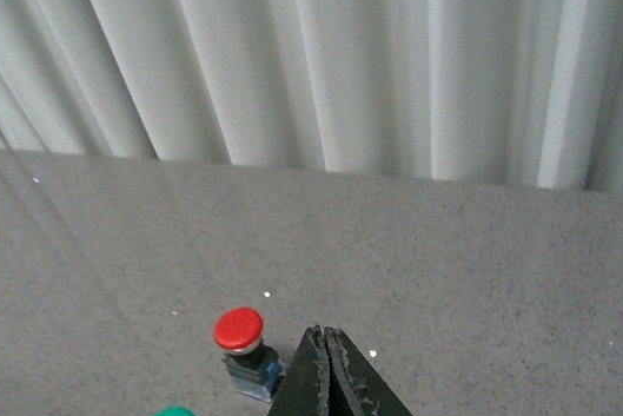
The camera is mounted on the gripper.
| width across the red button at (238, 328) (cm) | 3.6 |
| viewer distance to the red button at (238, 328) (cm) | 33.6 |
